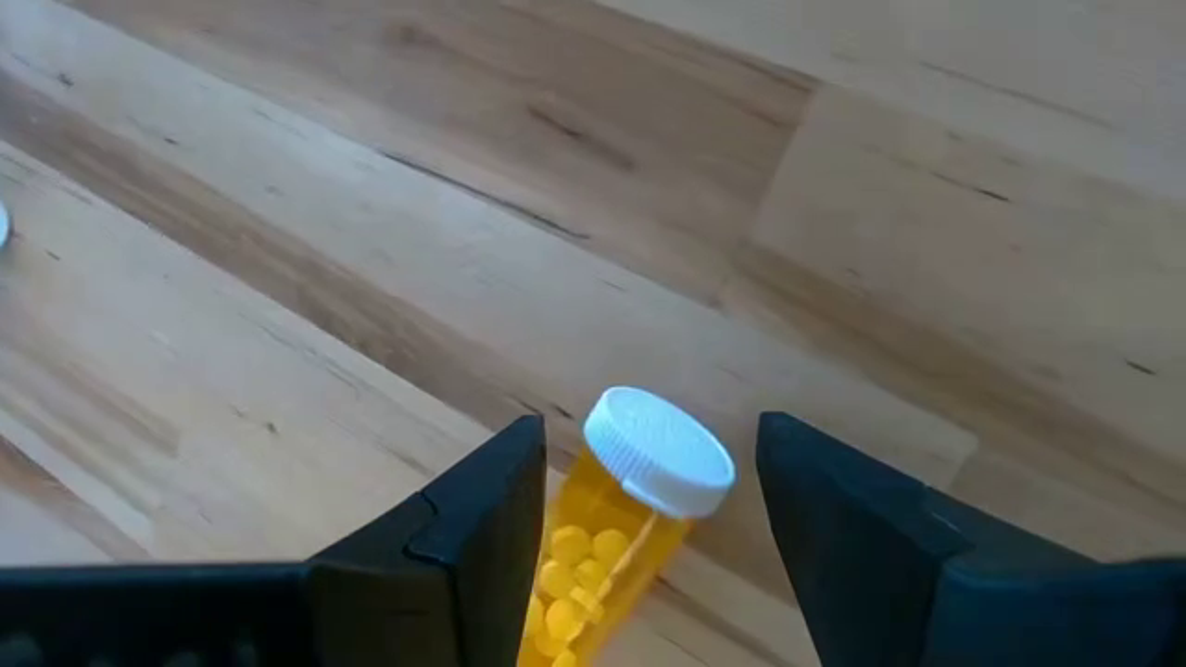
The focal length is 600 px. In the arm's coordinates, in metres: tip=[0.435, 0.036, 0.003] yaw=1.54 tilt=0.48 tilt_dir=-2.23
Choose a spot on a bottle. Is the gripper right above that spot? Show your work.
Bottle: at (649, 482)
Where the gripper would land: (662, 436)
Gap right in the image ≈ -0.001 m
Gap up in the image ≈ -0.007 m
Image right, in the arm's axes = (cos(yaw), sin(yaw)) = (cos(1.54), sin(1.54)) = (0.031, 1.000)
Image up, in the arm's axes = (-sin(yaw), cos(yaw)) = (-1.000, 0.031)
Move = gap right × image right + gap up × image up = -0.001 × (0.031, 1.000) + (-0.007) × (-1.000, 0.031) = (0.007, -0.001) m
Goal = tip + move = (0.435, 0.036) + (0.007, -0.001) = (0.442, 0.035) m
Distance to move = √(0.007² + (-0.001)²) = 0.007 m
Lined up (within 0.02 m)? 0.007 < 0.02, so yes
